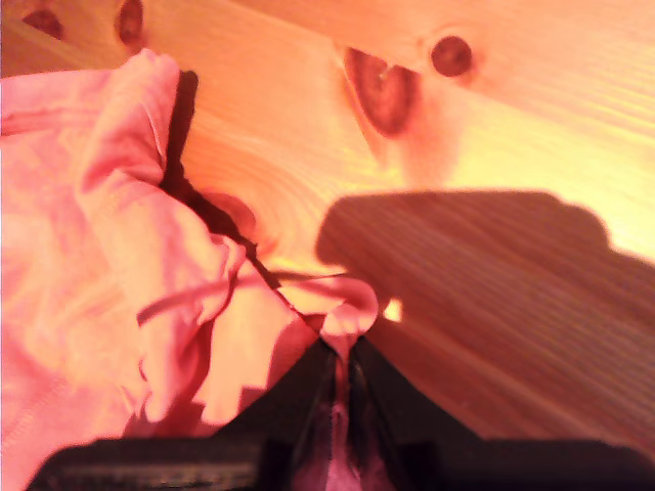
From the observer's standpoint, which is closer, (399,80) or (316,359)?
(316,359)

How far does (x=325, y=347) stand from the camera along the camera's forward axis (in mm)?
117

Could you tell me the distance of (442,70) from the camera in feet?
0.547

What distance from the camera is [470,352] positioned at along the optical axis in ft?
0.495

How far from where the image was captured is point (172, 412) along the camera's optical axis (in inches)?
6.06

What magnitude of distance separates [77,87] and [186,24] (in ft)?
0.180

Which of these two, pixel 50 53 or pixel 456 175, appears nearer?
pixel 456 175

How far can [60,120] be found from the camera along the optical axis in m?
0.195

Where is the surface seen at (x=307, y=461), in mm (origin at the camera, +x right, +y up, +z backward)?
(-5, -39, -85)

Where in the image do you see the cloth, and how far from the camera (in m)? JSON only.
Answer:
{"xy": [83, 257], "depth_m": 0.182}

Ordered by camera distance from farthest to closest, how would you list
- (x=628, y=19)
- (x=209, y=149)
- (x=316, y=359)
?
(x=209, y=149) > (x=628, y=19) > (x=316, y=359)

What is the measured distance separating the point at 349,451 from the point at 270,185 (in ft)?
0.341

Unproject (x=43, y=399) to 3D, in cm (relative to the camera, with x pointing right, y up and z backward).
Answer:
(-10.9, -5.8, -17.5)

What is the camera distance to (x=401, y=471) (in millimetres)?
70

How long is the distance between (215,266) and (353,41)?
0.331 feet

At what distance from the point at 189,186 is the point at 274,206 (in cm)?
4.1

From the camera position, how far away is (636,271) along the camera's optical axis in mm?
139

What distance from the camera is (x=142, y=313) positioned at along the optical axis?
5.96 inches
